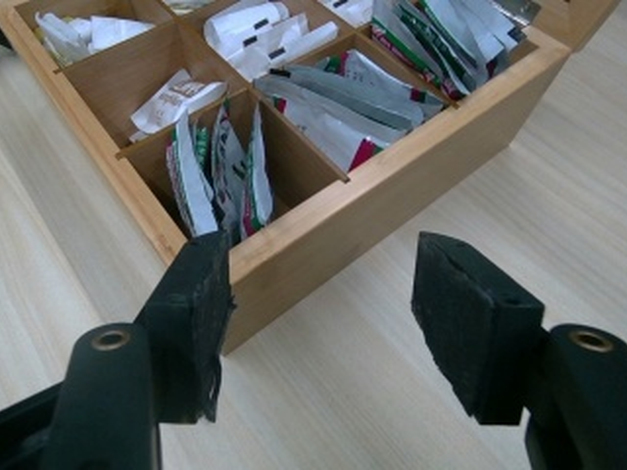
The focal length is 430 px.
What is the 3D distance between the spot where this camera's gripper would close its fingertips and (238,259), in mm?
55

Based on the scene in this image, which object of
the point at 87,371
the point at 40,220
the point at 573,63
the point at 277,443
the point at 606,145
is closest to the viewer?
the point at 87,371

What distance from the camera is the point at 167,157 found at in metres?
0.19

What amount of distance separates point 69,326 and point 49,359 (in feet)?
0.06

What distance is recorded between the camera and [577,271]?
0.25m

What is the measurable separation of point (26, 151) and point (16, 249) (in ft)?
0.24

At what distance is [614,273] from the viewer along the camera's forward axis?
0.25 meters

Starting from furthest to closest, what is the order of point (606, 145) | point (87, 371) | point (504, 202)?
point (606, 145)
point (504, 202)
point (87, 371)

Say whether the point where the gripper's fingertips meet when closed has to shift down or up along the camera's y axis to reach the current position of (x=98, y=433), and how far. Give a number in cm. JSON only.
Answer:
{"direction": "down", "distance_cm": 1.7}

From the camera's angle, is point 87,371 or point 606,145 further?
point 606,145

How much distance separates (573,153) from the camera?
0.29 m

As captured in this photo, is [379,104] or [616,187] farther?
[616,187]

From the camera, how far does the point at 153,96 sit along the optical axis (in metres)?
0.24

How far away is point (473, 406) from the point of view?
0.08 metres

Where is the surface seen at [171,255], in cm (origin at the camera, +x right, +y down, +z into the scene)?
(-5.4, 0.8, 15.8)

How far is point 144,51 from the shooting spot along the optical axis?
0.23 meters

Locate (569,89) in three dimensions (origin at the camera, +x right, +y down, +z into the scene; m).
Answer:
(0.188, -0.108, 0.326)

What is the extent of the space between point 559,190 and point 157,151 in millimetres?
243

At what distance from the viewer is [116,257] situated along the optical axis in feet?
0.78

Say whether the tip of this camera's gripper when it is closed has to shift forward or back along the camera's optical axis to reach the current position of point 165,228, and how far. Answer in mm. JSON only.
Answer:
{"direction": "forward", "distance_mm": 51}

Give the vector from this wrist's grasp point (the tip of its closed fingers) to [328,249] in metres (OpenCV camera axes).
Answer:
(0.005, 0.000, 0.087)

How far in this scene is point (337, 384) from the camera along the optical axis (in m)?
0.21

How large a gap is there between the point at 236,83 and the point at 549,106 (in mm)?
233

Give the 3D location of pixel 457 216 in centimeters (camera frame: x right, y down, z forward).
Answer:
(8.7, -1.1, 26.4)

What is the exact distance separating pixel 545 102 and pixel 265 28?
0.21 metres

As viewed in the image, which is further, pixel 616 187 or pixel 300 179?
pixel 616 187

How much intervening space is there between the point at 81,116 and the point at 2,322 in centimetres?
11.9
